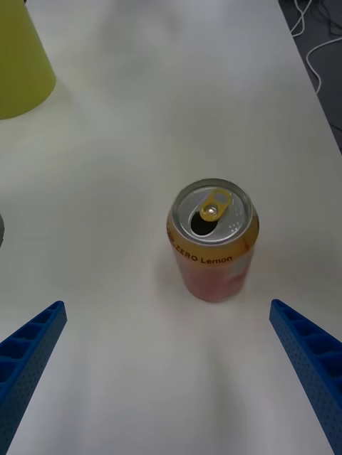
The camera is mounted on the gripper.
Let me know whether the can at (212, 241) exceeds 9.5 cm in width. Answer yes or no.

No

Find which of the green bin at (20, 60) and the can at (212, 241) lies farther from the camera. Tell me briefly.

The green bin, it's more distant.

